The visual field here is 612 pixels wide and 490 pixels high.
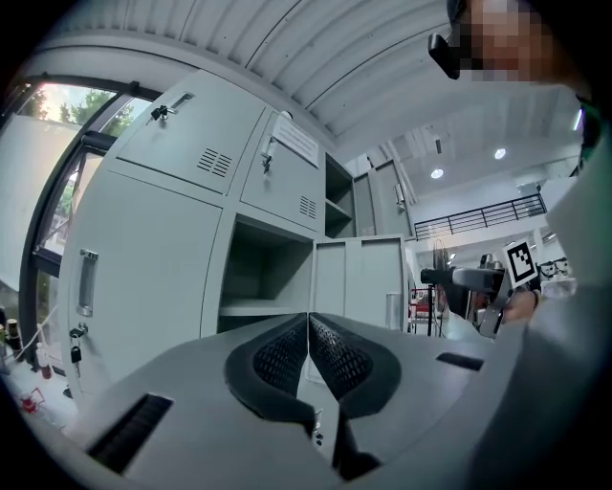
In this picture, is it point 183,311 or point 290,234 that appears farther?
point 290,234

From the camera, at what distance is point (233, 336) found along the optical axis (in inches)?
2.76

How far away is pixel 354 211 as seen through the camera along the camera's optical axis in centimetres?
72.9

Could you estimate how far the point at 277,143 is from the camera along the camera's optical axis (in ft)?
1.363

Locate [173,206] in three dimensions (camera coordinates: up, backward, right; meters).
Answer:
(0.070, -0.210, -0.246)

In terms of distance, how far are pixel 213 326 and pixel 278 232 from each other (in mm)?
268

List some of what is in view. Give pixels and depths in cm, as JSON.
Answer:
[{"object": "door", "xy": [361, 282], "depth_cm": 36.3}]

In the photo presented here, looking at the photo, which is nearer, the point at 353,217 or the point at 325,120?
the point at 353,217

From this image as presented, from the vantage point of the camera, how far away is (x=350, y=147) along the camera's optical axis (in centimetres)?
139.2

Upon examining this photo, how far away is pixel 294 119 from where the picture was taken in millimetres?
1175

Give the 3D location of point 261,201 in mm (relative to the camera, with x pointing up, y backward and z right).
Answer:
(106, -346, -110)

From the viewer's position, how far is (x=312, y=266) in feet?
1.412

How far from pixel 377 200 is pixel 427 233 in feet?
20.600

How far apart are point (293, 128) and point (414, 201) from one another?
6.964 meters

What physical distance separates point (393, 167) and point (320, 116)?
1273 millimetres

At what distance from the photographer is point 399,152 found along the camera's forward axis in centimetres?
364.8

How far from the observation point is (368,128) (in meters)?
1.179

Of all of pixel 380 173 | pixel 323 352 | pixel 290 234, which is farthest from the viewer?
pixel 380 173
